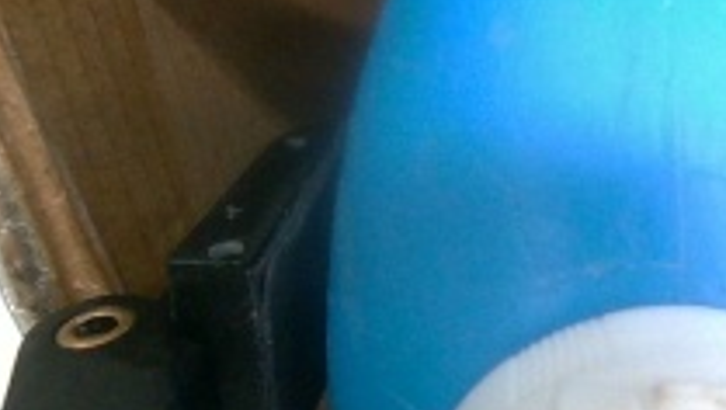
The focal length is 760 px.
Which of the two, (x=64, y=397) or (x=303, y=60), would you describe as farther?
(x=303, y=60)

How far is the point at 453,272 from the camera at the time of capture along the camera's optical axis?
2.69 inches

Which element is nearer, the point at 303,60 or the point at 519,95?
the point at 519,95

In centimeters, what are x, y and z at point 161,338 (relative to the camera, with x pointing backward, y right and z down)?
(-7.0, -1.7, 1.1)

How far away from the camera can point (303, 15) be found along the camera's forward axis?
153mm

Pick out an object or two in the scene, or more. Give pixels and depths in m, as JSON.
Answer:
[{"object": "brown box walls", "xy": [99, 19], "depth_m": 0.091}]

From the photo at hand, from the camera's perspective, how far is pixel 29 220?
82mm

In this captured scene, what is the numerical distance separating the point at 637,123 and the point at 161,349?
0.147 ft

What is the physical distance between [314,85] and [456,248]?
0.298 feet

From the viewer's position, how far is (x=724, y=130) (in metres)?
0.062

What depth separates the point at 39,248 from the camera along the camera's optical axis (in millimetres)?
80

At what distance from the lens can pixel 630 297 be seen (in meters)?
0.062

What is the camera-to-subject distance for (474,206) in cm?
6.8

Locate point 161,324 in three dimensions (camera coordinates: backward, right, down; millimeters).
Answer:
(-72, -17, 10)

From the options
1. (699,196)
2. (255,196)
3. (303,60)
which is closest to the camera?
(699,196)

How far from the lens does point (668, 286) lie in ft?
0.202

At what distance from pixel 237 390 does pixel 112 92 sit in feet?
0.129
